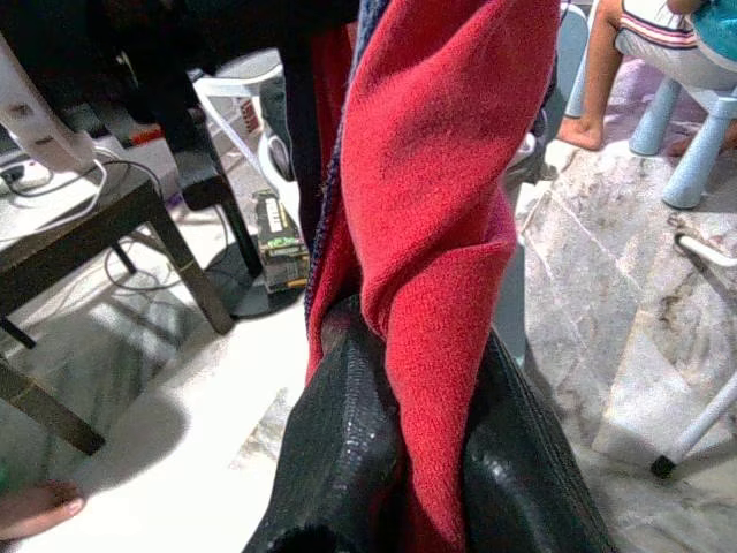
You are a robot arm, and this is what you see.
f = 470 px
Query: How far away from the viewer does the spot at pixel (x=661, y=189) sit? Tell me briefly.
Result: 1194 mm from the camera.
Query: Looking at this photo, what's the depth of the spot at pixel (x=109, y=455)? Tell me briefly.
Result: 910 mm.
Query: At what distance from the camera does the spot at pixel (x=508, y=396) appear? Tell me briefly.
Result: It's about 62 mm away.
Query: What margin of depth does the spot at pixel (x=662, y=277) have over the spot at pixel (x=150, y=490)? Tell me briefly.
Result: Around 157 mm deeper.
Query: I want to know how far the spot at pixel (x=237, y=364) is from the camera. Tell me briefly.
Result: Maybe 1006 mm.
